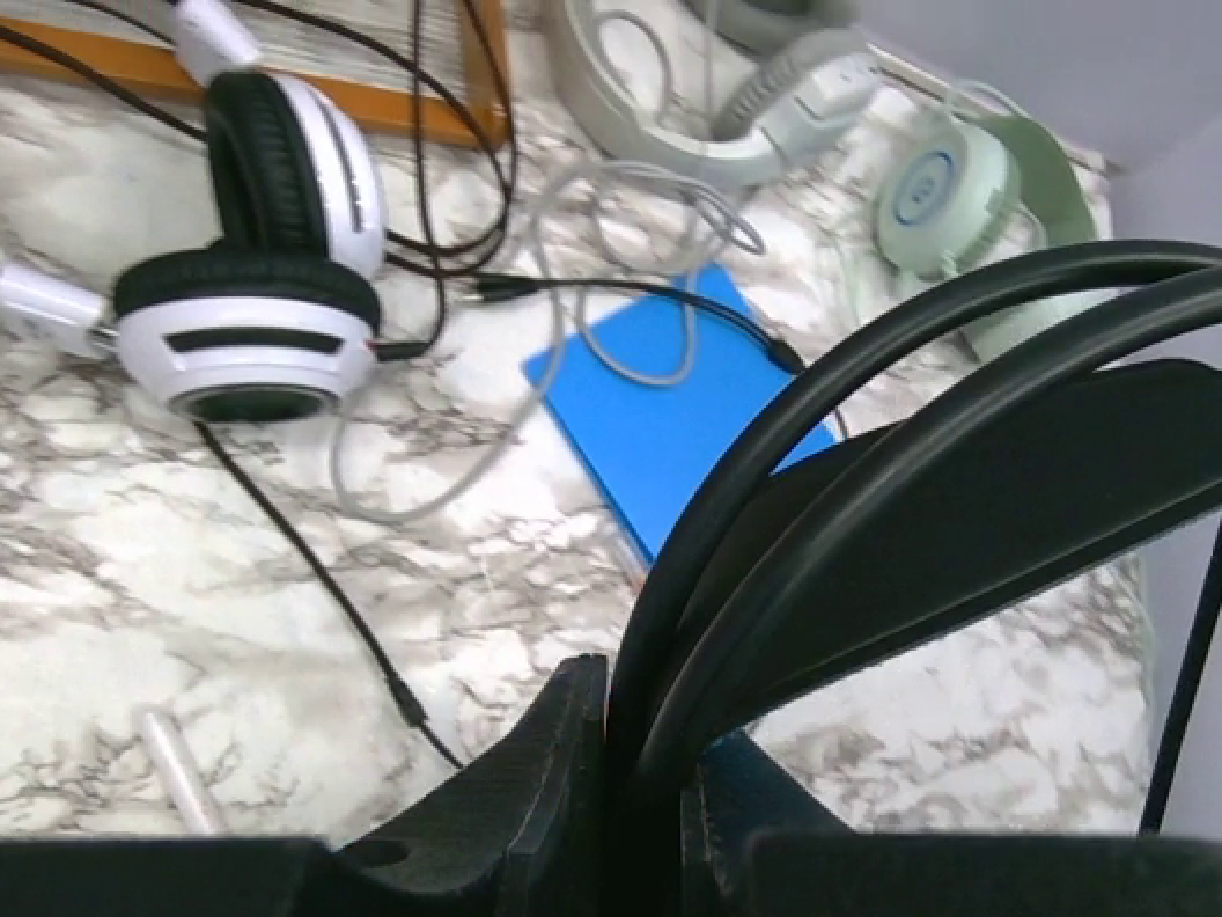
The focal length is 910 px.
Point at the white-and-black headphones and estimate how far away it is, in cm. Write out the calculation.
Location: (251, 325)
Edges: (141, 386), (327, 101)
Span in pixels = sqrt((327 - 141)**2 + (386 - 101)**2) = 340 px
True span ~ 13.7 cm
Distance = focal length * true span / span in pixels = 910 * 13.7 / 340 = 36.7 cm
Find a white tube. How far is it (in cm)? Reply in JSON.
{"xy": [174, 763], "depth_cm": 38.7}
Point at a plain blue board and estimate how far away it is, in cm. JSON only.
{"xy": [646, 441], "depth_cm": 52.6}
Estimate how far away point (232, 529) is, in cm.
41.5
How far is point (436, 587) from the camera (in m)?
0.460
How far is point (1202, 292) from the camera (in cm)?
9.9
